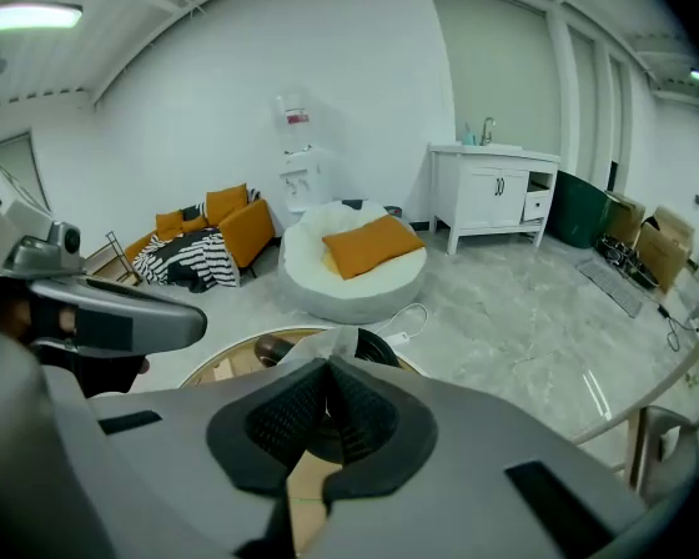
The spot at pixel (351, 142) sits 128cm from the camera.
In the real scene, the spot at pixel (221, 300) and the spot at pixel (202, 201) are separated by 118cm, point to point.
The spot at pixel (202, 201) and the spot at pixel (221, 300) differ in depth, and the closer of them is the spot at pixel (221, 300).
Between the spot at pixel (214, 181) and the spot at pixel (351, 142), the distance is 138cm.
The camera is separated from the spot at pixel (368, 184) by 149cm.
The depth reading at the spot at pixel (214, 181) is 143cm.
